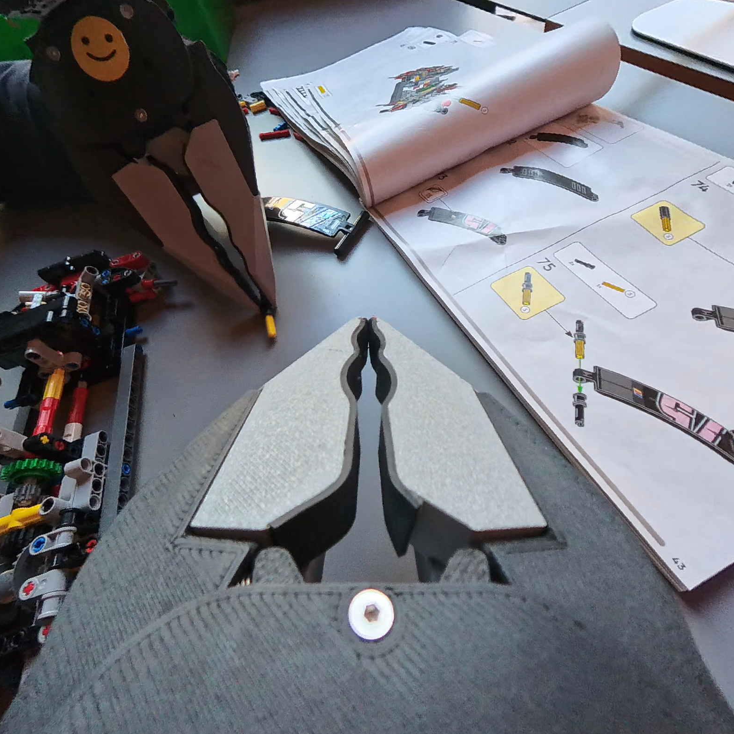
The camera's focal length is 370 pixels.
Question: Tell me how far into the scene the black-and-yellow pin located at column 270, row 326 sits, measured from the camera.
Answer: 8.7 in

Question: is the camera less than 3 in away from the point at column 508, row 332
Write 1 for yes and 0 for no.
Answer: 0

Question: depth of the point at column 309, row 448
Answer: 3.2 in

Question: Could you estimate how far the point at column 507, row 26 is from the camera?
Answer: 14.7 in

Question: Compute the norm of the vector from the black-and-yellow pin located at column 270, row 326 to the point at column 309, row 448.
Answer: 6.1 in

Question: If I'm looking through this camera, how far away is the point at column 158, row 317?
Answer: 10.1 in

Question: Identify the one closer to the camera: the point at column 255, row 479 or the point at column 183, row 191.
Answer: the point at column 255, row 479

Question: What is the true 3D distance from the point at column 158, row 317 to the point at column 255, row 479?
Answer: 8.9 in

